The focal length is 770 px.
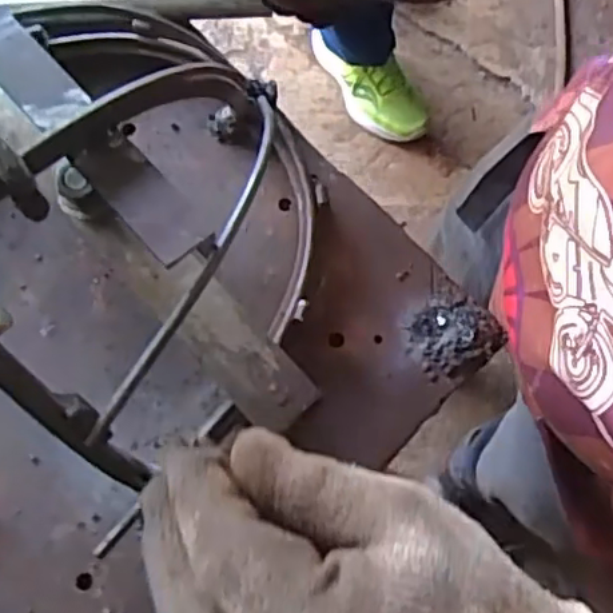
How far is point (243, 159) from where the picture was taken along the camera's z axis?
1.378 feet

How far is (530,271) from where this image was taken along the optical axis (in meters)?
0.33

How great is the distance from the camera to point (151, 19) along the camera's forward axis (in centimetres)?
42.5

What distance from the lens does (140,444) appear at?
1.265 feet

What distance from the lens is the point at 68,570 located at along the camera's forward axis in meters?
0.37

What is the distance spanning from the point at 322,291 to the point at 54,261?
142 mm

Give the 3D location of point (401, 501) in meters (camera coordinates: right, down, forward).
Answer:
(0.032, 0.064, 0.263)

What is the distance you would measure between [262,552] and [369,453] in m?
0.15

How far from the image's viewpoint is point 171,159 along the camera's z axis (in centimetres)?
42.0

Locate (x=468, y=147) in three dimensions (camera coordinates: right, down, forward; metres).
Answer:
(0.292, -0.290, 1.369)

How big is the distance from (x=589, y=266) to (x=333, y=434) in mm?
160

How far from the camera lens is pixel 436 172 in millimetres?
1315

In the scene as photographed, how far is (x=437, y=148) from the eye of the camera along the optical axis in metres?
1.35

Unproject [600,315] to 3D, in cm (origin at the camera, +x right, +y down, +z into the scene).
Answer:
(10.7, 0.3, 27.9)

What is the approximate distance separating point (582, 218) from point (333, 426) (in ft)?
0.54

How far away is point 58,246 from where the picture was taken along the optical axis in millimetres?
411
